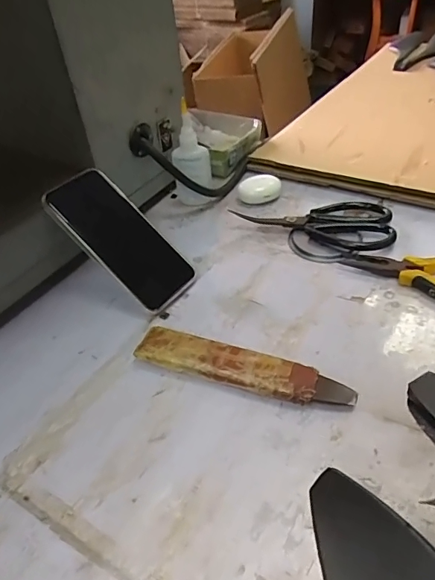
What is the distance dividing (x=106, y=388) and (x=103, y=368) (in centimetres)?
2.3

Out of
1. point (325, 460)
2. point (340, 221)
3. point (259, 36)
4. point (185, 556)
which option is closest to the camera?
point (185, 556)

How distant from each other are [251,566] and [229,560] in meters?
0.014

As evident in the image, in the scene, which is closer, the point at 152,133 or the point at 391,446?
the point at 391,446

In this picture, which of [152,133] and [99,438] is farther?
[152,133]

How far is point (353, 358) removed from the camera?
1.237 ft

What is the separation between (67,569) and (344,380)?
0.240m

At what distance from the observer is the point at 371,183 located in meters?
0.552

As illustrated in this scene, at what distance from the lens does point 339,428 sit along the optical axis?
0.332 metres

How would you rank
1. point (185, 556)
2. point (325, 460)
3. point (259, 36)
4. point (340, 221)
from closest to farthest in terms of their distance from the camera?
point (185, 556)
point (325, 460)
point (340, 221)
point (259, 36)

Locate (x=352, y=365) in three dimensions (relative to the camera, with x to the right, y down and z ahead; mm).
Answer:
(115, 65, 372)

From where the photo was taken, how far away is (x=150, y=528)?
0.290 m

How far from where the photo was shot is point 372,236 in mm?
495

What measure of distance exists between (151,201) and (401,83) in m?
0.551

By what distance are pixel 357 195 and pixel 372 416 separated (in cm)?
32.2

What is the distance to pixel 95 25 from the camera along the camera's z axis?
0.447m

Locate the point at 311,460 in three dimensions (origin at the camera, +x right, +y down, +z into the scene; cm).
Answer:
(6.9, 12.4, 31.7)

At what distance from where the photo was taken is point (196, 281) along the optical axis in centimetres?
47.1

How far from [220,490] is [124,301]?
0.220m

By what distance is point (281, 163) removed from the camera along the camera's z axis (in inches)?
23.89

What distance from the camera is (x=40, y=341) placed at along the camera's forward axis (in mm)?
430

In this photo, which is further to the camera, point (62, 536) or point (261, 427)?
point (261, 427)

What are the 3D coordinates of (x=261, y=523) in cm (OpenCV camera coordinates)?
(2.9, 15.4, 28.7)
